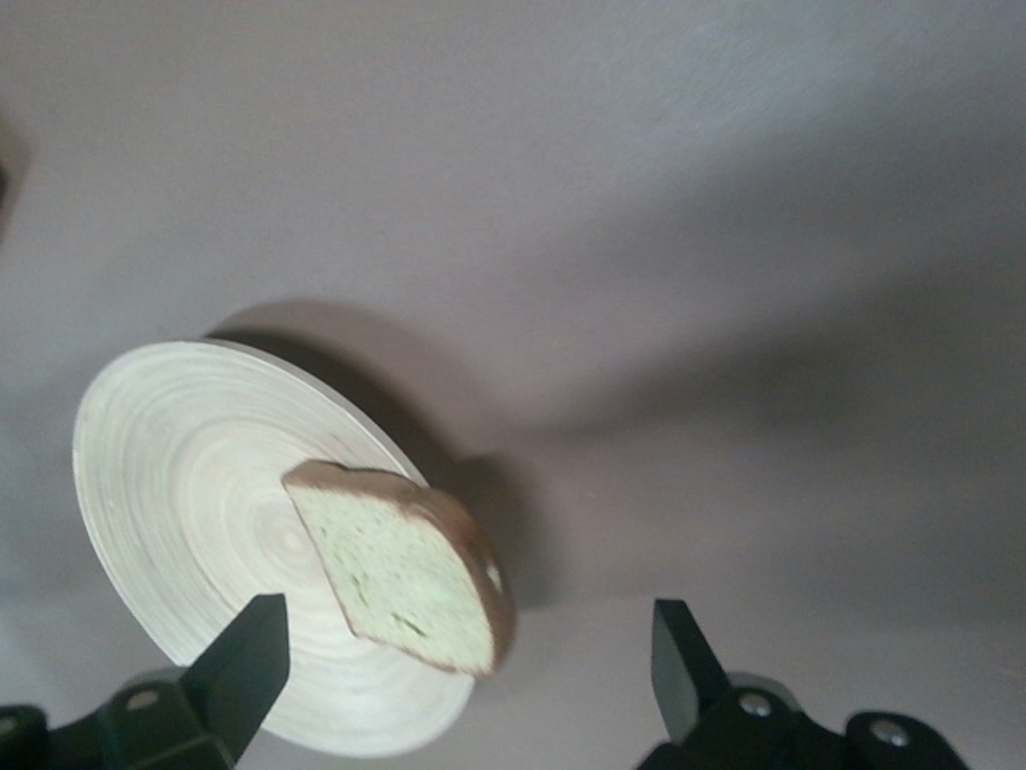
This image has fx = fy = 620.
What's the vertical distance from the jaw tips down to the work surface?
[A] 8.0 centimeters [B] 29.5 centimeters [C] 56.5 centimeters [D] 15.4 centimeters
D
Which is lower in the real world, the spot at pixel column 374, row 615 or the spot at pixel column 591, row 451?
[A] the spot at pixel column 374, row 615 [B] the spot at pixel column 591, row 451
B
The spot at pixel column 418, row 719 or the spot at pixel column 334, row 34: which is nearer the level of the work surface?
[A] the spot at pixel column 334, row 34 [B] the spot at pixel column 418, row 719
A
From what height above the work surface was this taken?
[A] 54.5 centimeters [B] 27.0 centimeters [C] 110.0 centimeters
B
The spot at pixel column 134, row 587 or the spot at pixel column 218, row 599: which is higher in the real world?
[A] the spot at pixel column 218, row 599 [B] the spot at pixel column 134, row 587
B
